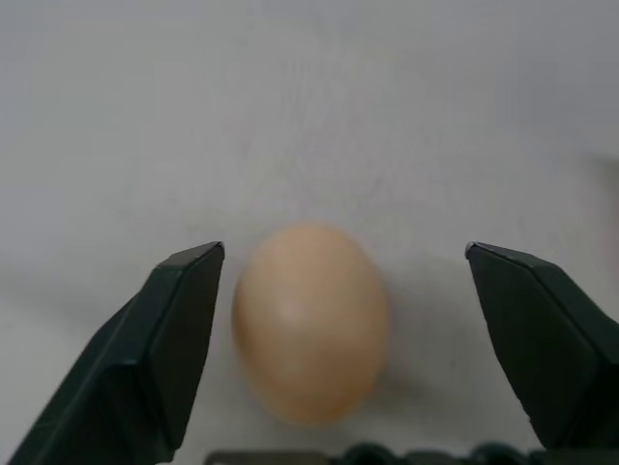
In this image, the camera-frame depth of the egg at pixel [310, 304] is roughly 0.082m.
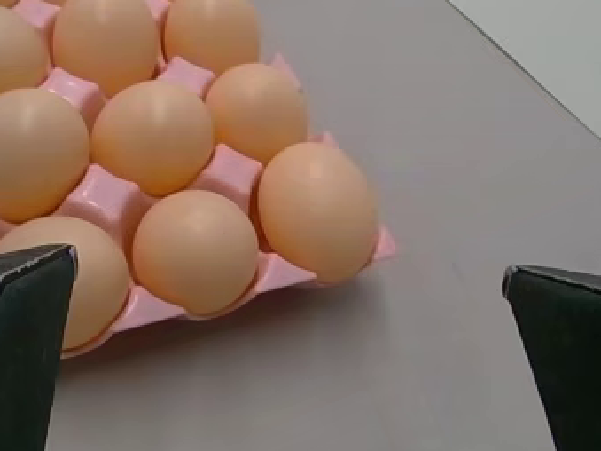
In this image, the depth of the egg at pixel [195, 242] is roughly 0.205m.
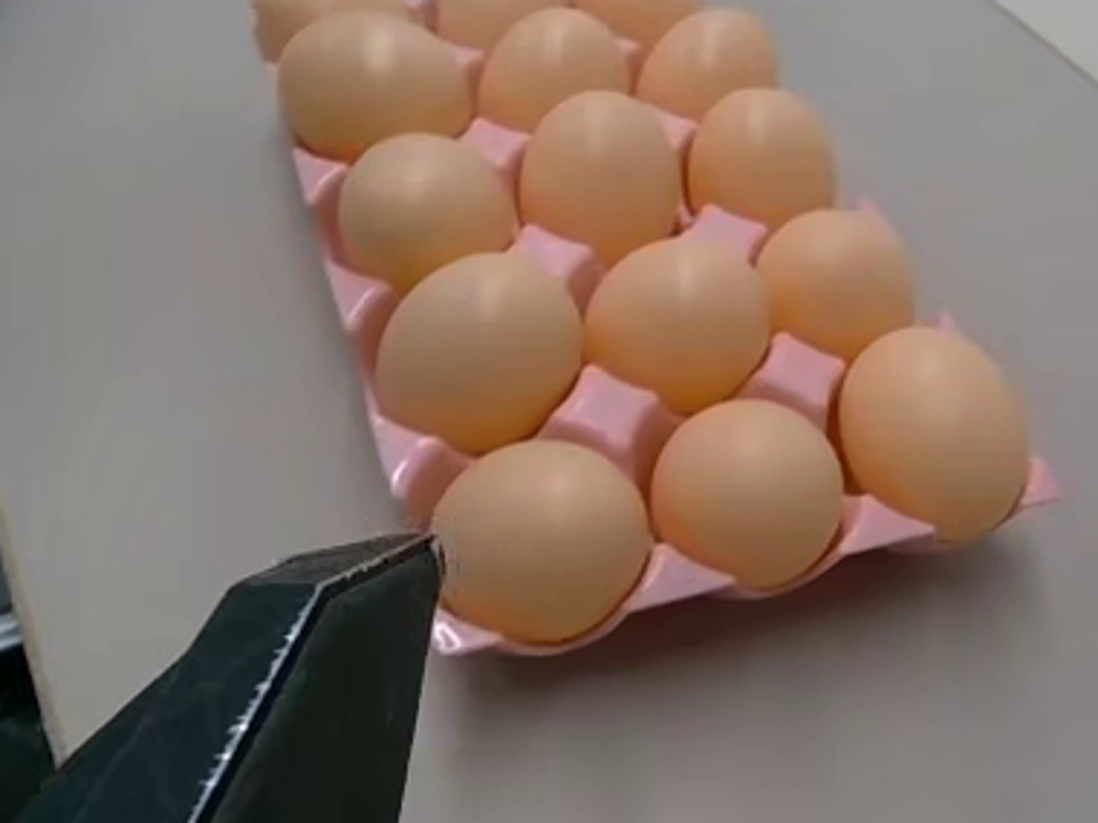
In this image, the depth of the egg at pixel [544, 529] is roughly 0.205m.
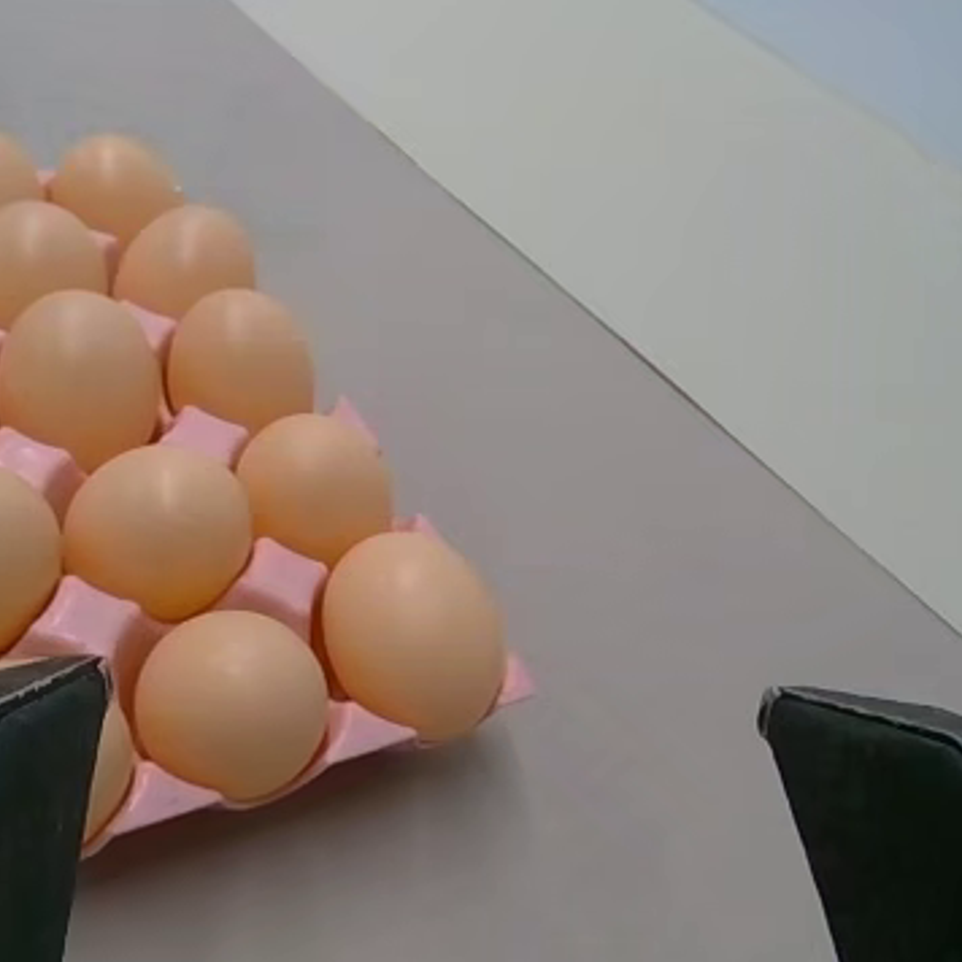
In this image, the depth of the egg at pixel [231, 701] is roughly 0.204m.
